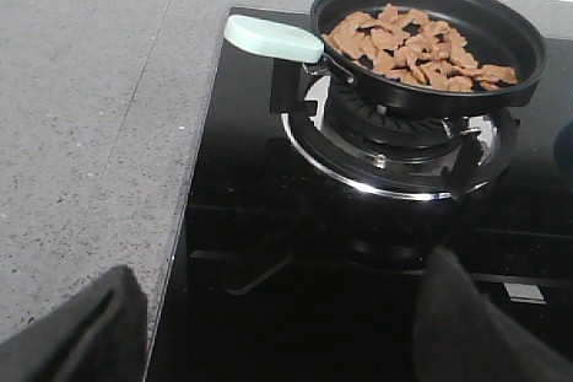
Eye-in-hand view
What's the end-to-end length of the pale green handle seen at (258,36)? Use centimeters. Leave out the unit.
6.0

